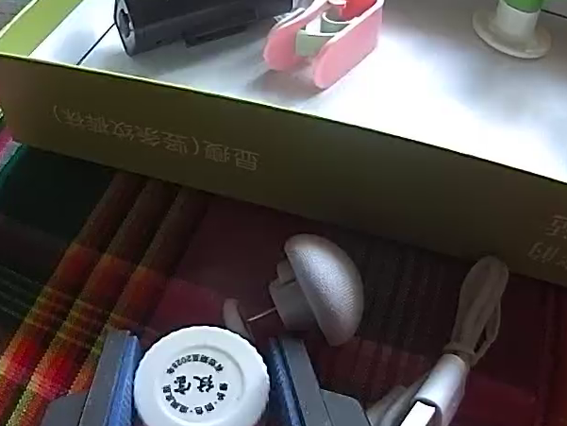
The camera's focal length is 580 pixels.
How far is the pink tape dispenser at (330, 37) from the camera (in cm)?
19.6
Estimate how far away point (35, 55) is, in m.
0.173
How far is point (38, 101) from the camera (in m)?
0.156
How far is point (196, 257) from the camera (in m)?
0.150
